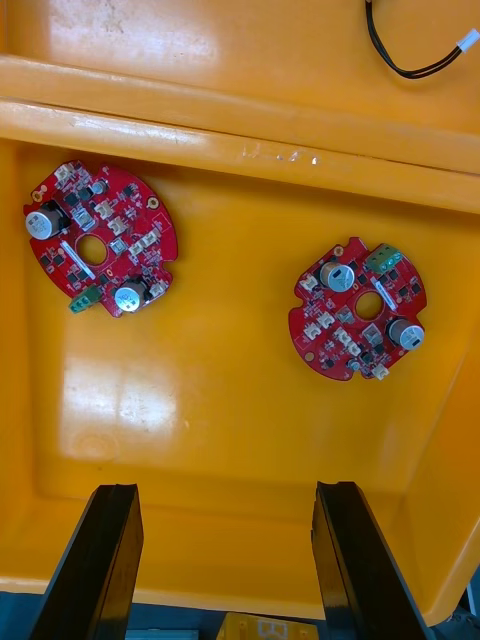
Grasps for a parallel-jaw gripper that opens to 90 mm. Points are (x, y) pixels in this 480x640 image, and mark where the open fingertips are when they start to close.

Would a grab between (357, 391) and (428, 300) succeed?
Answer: Yes

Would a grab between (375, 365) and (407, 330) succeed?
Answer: No

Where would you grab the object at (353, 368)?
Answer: [[276, 321], [407, 253]]

